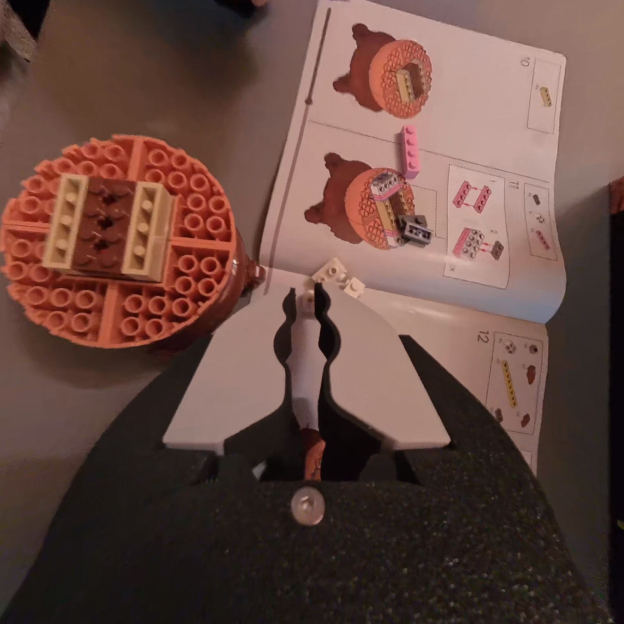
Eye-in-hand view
Find the depth of the small white brick at (305, 299).
A) 0.078 m B) 0.161 m
=> B
I'd like the distance from the camera to the manual at (448, 154).
A) 0.182 m B) 0.276 m C) 0.120 m D) 0.419 m
=> A
distance camera the spot at (13, 412)
A) 0.139 m B) 0.223 m
=> A
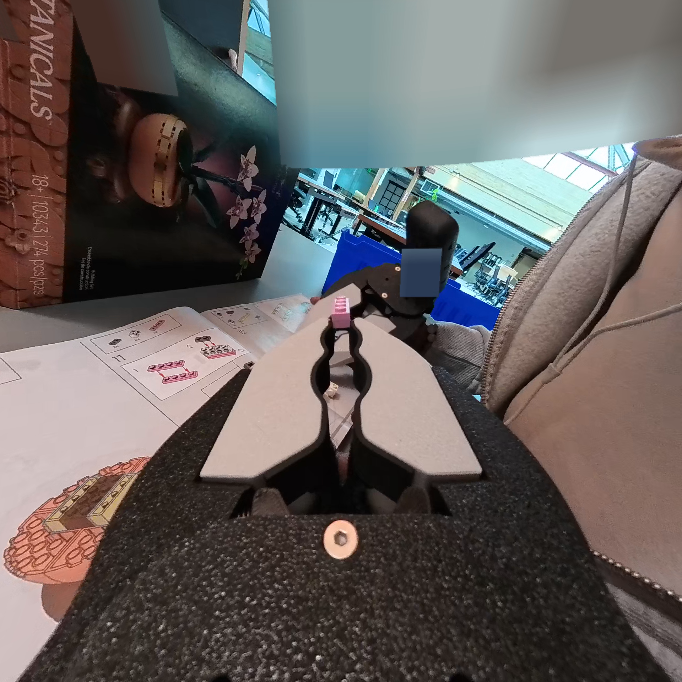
Find the depth of the blue bin at (369, 254).
A) 0.734 m B) 1.226 m C) 2.046 m D) 0.440 m
=> D
I'd like the distance from the camera to the open instruction booklet at (92, 387).
A) 0.084 m B) 0.044 m C) 0.163 m D) 0.023 m
=> C
distance camera the small pink brick at (340, 313)
A) 0.130 m B) 0.087 m
=> A
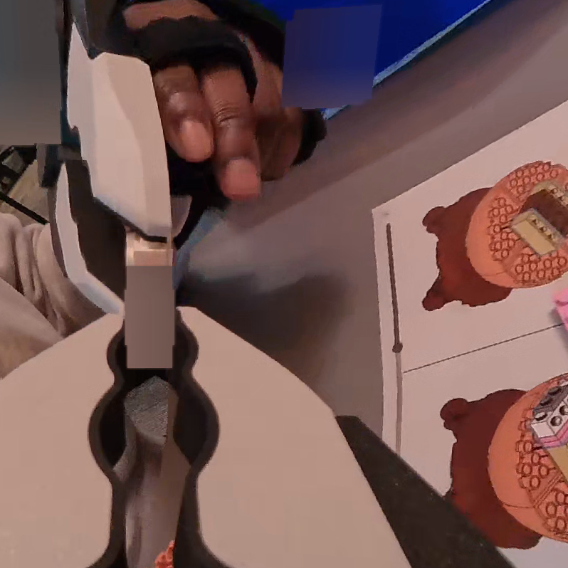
Find the depth of the spot at (58, 566).
A) 0.100 m B) 0.061 m
=> B
I'd like the distance from the camera to the spot at (544, 336).
A) 0.222 m B) 0.488 m
=> A
distance camera the spot at (369, 314)
A) 0.544 m B) 0.283 m C) 1.046 m D) 2.010 m
=> B
